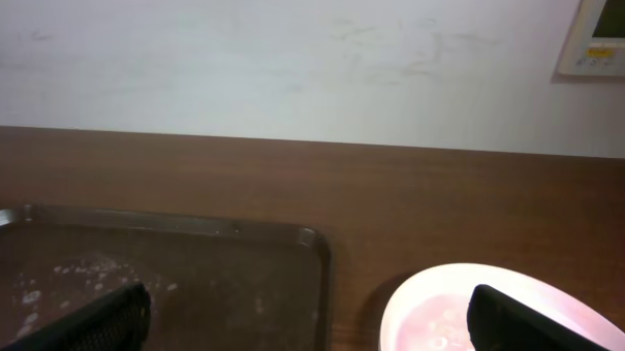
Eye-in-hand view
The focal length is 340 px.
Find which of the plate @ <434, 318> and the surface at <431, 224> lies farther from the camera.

The surface at <431, 224>.

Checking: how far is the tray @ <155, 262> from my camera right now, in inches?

13.4 inches.

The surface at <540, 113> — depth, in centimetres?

57.2 centimetres.

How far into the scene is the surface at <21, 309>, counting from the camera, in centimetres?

28.5 centimetres.

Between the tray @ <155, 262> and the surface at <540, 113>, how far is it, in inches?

24.7 inches.

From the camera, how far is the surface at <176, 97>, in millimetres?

616 millimetres.

